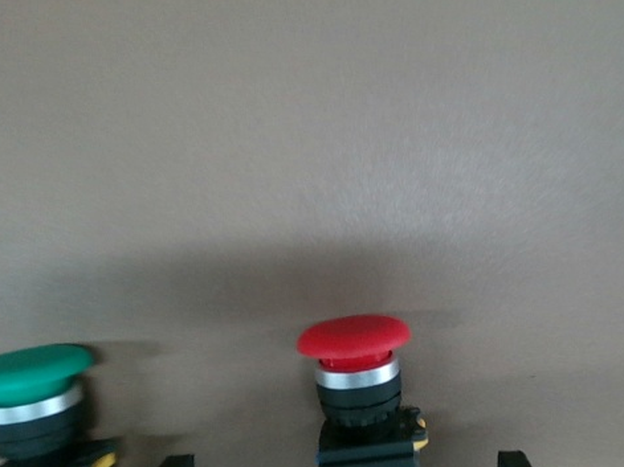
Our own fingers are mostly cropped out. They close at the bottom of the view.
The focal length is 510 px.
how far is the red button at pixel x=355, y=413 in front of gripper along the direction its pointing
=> Approximately 1.0 centimeters.
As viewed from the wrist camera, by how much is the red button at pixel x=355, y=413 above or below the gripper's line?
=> Up 1.2 centimeters.
